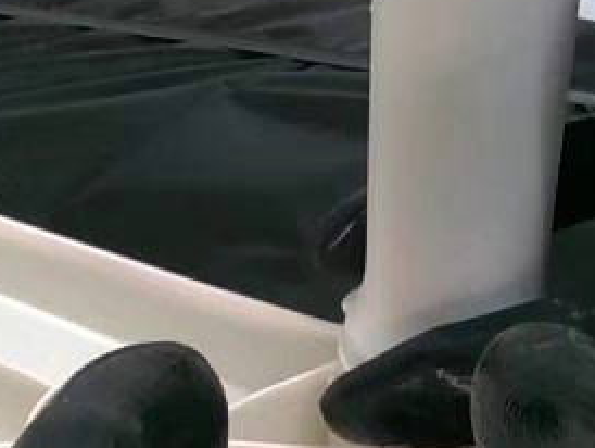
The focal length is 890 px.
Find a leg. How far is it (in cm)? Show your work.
Location: (467, 55)
Edges: (370, 73), (565, 86)
Size in the image = sqrt((565 - 370)**2 + (86 - 73)**2) = 195 px
True size ~ 3.2 cm
Distance = focal length * true size / size in the image = 890 * 3.2 / 195 = 14.6 cm
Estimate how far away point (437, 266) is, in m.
0.16
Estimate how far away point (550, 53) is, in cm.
14.1
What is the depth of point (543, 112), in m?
0.15
